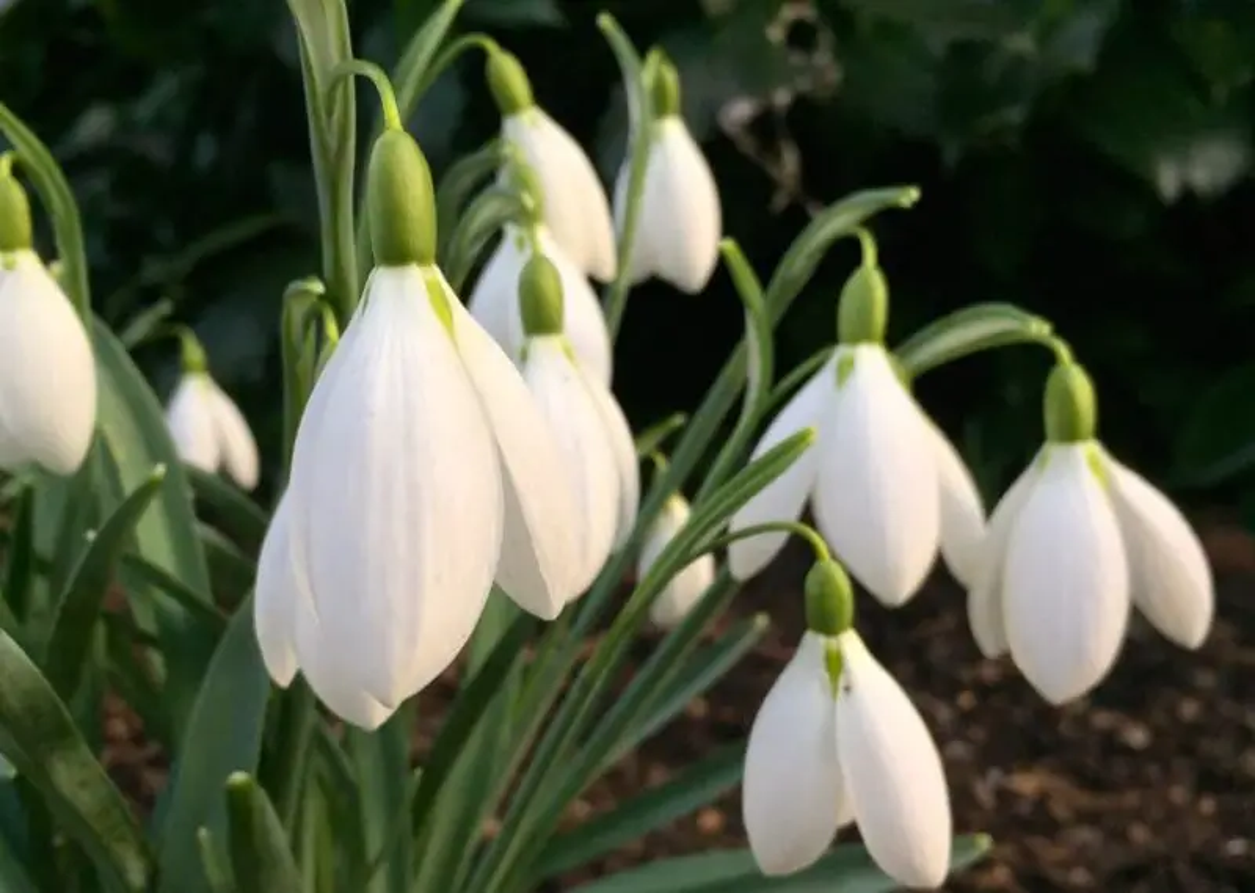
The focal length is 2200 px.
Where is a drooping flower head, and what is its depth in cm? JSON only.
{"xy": [1084, 556], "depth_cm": 18.0}
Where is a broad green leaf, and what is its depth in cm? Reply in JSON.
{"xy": [91, 590], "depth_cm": 18.3}
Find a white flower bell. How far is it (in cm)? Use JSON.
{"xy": [410, 482], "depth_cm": 13.7}
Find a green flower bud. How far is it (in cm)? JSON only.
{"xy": [400, 201], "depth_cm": 14.3}
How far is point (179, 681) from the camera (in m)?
0.204
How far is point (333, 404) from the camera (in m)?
0.140
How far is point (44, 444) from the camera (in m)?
0.176
